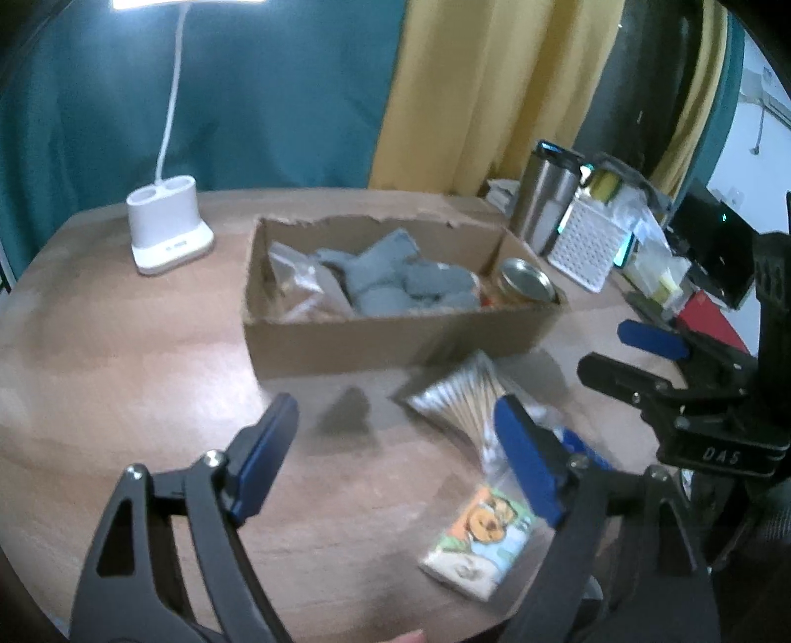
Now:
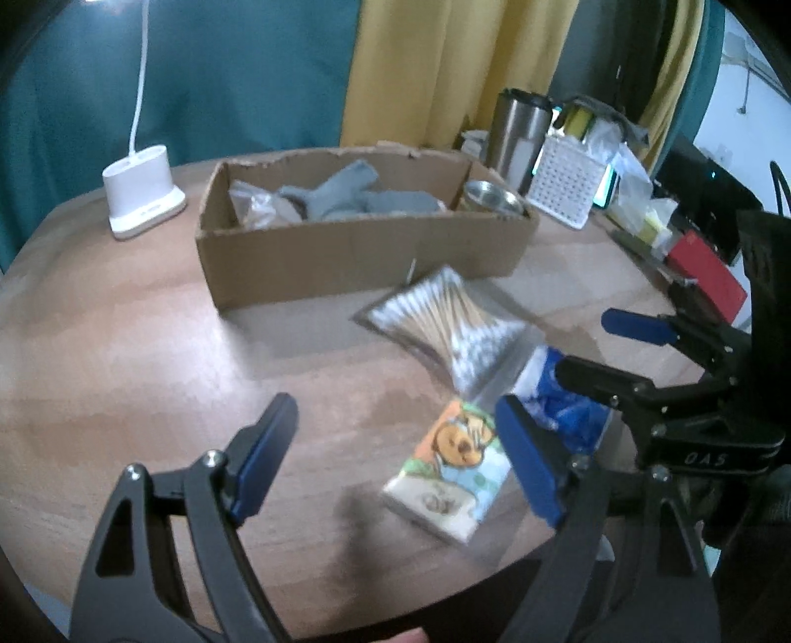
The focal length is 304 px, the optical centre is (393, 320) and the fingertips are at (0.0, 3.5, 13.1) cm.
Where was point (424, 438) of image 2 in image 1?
[458, 519]
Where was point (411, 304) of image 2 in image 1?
[448, 393]
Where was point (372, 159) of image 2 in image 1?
[412, 228]
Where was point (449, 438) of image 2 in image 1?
[479, 520]
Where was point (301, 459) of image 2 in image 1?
[347, 531]
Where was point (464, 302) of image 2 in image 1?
[496, 390]
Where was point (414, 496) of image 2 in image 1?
[448, 567]
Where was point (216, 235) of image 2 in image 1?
[265, 322]
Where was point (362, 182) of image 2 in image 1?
[402, 254]
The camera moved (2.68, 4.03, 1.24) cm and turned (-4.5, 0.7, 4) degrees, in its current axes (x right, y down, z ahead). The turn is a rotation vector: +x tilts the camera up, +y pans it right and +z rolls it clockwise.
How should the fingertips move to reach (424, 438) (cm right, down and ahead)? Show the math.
In image 1: (458, 519)
Lens distortion: too large to triangulate
Estimated depth ≈ 13.2 cm
Right of the camera ≈ 1.4 cm
Down from the camera ≈ 5.4 cm
From the fingertips = (right, down, depth) - fingertips = (1.4, 5.4, 13.2) - (0.0, 3.5, 13.1) = (1.4, 1.9, 0.1) cm
Between the fingers? no
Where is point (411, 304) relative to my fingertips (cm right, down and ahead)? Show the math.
In image 1: (448, 393)
Lens distortion: small
With the camera's turn undone = (448, 393) rotated by (4.5, -0.7, -4) degrees = (447, 364)
Parallax in y = 364 - 304 = 60 px
Pixels from centre = 364 - 320 = 44 px
Depth = (focal length × move down - pixels from centre × move ahead) / parallax = (304 × 4.03 - 44 × 1.24) / 60 = (1225.12 - 54.56) / 60 = 1170.56 / 60 = 19.5 cm
Right of the camera = (x - centre x) × depth / focal length = (411 - 393) × 19.5 / 304 = 1.2 cm
Down from the camera = (y - centre y) × depth / focal length = (304 - 320) × 19.5 / 304 = -1.0 cm
From the fingertips = (right, down, depth) - fingertips = (1.2, -1.0, 19.5) - (0.0, 3.5, 13.1) = (1.2, -4.5, 6.4) cm
Between the fingers? no
